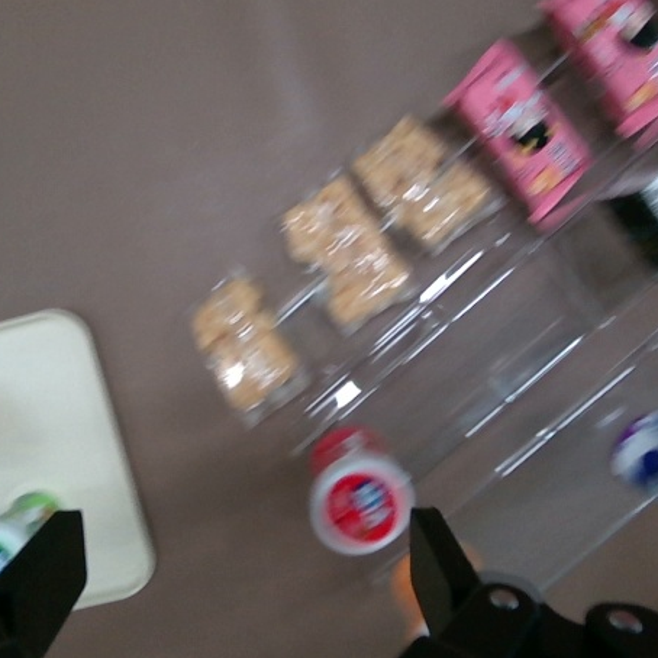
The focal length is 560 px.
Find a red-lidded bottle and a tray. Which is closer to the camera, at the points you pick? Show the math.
Red-lidded bottle: pixel (360, 492), depth ≈ 32.3 cm
Tray: pixel (63, 407), depth ≈ 49.7 cm
Compare the depths: 32.3 < 49.7
Answer: red-lidded bottle
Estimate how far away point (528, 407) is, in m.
0.489
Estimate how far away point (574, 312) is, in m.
0.480
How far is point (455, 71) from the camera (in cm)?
46.6
